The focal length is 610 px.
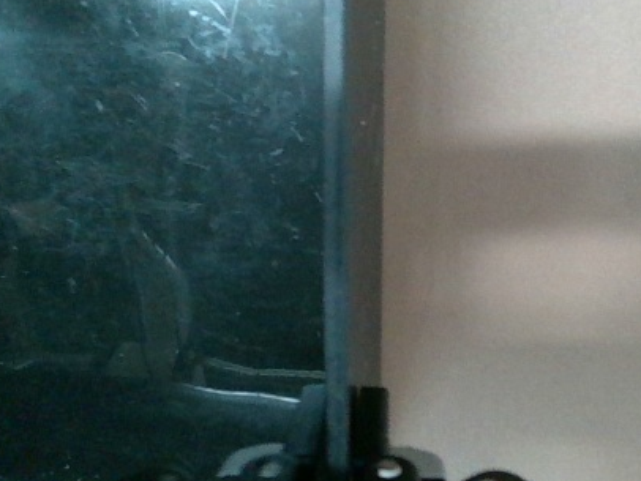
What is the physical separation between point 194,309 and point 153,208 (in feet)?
0.134

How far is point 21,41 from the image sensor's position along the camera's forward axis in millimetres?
220

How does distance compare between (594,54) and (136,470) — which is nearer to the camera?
(594,54)

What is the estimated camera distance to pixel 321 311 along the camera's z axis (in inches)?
9.02

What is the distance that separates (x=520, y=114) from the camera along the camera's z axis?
0.191 meters

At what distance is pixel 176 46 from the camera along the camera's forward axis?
0.209 meters

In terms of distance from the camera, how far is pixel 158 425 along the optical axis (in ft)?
0.841

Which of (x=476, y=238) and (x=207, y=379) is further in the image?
(x=207, y=379)

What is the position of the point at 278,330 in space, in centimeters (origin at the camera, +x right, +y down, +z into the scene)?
(-1.5, 3.3, 23.4)

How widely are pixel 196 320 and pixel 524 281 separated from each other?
0.123 meters

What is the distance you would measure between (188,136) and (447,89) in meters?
0.091

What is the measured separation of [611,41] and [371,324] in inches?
4.49

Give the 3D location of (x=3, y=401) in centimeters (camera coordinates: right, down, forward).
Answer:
(-12.8, 6.5, 26.7)

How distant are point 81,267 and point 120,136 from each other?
54 mm

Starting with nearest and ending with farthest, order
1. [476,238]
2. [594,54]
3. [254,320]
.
[594,54]
[476,238]
[254,320]

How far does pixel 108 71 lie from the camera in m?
0.217

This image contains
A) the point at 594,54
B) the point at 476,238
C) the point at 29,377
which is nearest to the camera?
the point at 594,54

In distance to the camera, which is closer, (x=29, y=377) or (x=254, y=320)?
(x=254, y=320)

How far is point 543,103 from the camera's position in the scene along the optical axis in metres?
0.188

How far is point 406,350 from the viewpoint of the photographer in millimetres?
224

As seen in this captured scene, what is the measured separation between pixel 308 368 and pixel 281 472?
0.115 metres

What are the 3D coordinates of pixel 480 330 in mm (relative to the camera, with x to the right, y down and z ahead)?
(57, 32, 215)

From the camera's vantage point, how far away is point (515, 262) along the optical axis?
20.5 centimetres
